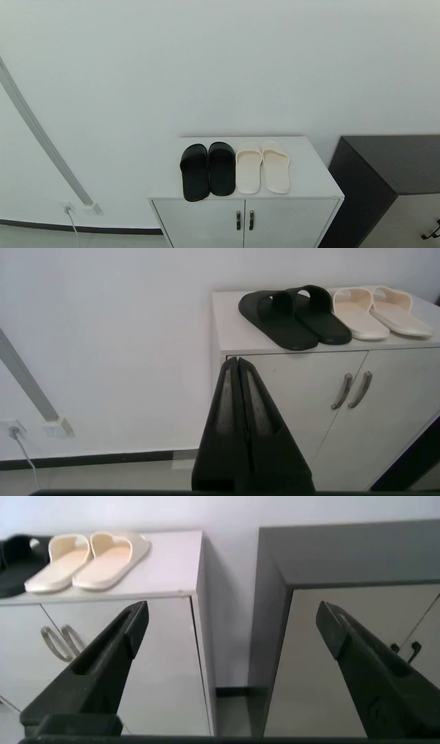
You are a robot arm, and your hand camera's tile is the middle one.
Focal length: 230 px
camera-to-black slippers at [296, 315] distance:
35 cm
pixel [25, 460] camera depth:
77 cm
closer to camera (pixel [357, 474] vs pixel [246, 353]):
pixel [246, 353]
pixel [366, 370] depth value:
34 cm
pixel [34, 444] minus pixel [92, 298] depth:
26 cm
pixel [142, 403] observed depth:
66 cm
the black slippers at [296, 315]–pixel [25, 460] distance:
98 cm
